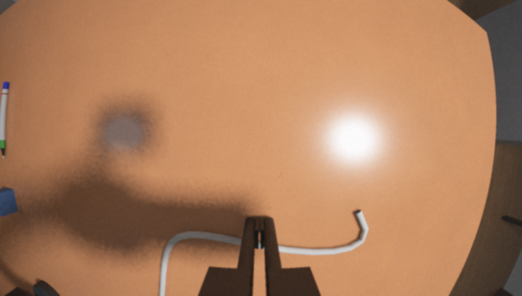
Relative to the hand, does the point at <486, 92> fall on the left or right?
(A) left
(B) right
(B) right
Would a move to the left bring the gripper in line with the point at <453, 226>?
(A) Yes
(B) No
(B) No
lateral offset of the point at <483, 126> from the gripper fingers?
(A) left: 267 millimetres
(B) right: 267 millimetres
(B) right: 267 millimetres
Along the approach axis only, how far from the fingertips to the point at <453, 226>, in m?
0.007 metres
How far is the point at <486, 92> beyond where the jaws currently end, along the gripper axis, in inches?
0.2 inches
